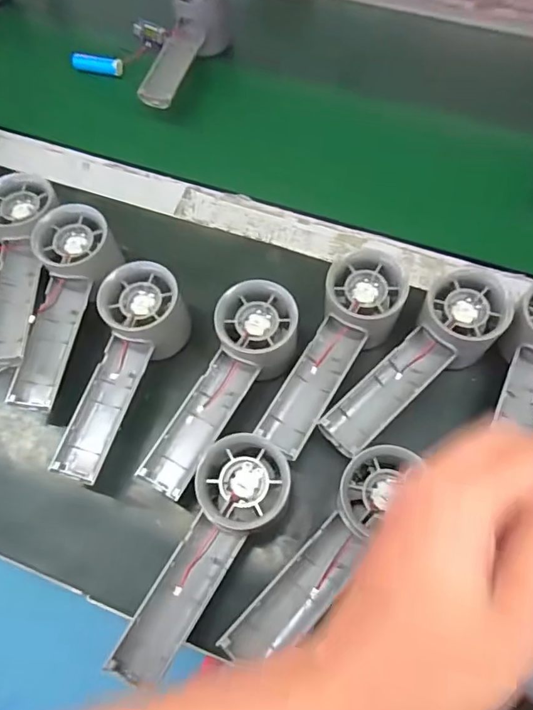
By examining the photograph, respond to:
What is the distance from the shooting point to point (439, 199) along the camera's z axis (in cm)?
92.4

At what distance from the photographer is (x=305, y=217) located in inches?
17.50

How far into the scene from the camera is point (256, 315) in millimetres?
355

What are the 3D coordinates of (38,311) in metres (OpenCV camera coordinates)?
(-0.173, -0.033, 0.381)

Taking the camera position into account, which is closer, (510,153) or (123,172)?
(123,172)

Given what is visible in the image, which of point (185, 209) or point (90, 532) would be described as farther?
point (185, 209)

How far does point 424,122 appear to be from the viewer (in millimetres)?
893

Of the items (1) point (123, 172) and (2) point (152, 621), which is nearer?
(2) point (152, 621)

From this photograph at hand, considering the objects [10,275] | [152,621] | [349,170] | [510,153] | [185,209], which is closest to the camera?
[152,621]

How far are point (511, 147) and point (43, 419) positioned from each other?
2.801 feet

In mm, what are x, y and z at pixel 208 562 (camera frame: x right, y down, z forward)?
(-36, 131, 306)

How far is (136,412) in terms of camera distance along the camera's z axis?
1.234 feet

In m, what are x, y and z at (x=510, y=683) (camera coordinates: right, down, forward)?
(0.077, 0.104, 0.149)

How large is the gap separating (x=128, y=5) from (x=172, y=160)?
746 mm

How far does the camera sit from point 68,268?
381mm

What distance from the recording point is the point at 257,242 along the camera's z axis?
0.435m

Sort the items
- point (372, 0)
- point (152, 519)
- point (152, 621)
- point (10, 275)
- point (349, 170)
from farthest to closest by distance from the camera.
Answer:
point (349, 170), point (372, 0), point (10, 275), point (152, 519), point (152, 621)

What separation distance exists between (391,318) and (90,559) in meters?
0.277

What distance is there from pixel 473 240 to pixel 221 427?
0.764 m

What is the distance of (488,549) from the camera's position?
161 millimetres

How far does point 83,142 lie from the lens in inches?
31.91

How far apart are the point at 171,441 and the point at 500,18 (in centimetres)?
57.3

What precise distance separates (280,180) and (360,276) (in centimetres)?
69.0
